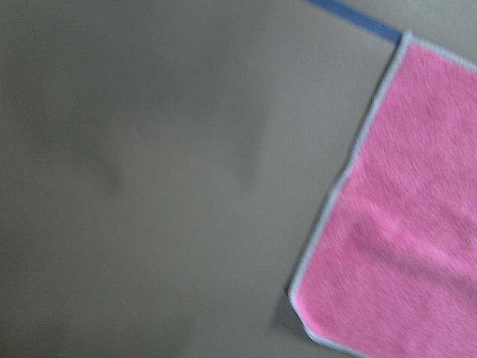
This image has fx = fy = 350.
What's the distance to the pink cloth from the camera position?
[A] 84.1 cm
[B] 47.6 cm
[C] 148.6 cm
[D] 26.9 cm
D
